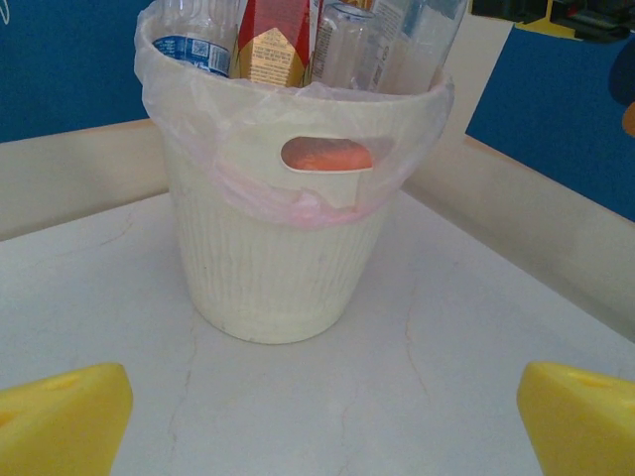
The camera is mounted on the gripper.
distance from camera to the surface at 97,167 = 0.535 metres
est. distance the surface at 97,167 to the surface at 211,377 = 0.336 metres
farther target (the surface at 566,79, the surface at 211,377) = the surface at 566,79
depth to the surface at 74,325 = 0.426 metres
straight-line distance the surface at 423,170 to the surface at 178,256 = 0.512 metres
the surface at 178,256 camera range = 0.530 metres
